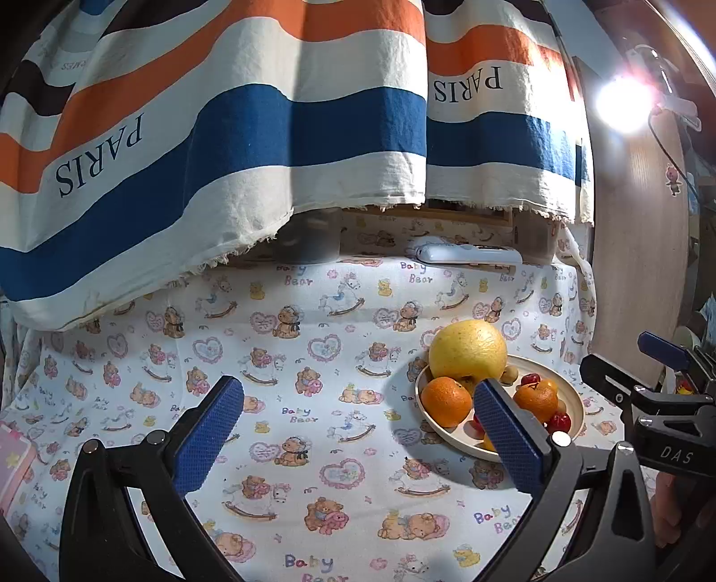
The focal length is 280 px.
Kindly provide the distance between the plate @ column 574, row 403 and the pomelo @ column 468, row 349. ~6.0 inches
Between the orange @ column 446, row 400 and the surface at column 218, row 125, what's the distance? ~11.0 inches
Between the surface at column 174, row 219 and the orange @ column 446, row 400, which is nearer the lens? the surface at column 174, row 219
